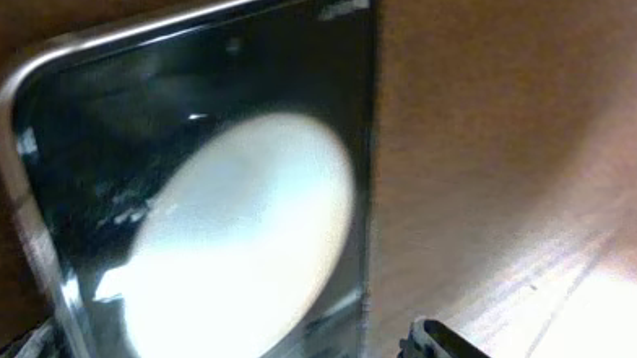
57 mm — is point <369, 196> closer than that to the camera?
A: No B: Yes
A

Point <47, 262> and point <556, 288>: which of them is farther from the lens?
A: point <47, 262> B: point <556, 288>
B

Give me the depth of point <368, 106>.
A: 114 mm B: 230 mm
A

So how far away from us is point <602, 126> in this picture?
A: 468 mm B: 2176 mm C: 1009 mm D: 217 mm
D

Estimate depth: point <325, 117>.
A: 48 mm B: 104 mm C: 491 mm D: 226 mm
B

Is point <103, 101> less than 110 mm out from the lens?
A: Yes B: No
A

